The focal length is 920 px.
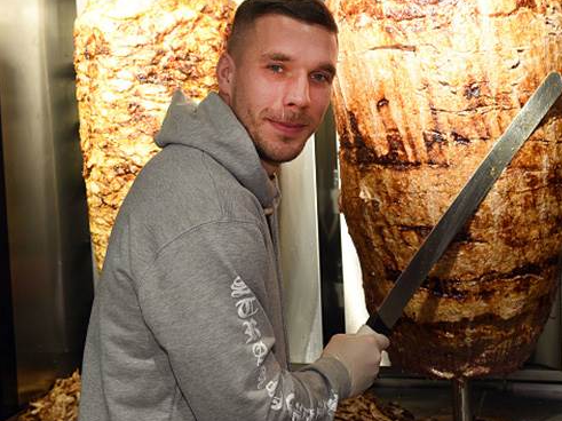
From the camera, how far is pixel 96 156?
108 inches

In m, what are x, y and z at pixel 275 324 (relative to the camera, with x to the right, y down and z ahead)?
(-0.01, 0.20, 1.64)

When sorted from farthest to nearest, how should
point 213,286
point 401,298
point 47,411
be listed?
point 47,411 → point 401,298 → point 213,286

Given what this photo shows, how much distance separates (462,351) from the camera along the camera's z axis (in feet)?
7.75

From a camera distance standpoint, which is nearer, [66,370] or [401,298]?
[401,298]

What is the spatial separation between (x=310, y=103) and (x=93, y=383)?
0.63 m

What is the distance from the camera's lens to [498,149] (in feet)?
6.98

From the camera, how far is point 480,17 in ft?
7.16

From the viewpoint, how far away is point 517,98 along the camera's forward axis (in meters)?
2.19

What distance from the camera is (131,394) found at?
1.54 m

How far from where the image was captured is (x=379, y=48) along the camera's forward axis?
7.45 ft

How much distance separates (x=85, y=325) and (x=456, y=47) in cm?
182

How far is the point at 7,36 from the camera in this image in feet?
9.66

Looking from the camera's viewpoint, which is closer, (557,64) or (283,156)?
(283,156)

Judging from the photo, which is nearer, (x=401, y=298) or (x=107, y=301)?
(x=107, y=301)

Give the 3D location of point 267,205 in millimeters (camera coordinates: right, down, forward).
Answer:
(-24, -9, 1641)

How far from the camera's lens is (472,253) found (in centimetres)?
225

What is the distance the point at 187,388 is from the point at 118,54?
147 cm

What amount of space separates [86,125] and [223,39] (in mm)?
496

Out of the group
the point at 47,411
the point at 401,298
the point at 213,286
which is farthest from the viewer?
the point at 47,411

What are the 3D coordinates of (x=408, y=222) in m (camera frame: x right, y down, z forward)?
(0.32, 0.03, 2.30)

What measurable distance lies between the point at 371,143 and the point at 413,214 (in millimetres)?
210

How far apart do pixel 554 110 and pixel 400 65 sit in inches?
15.3
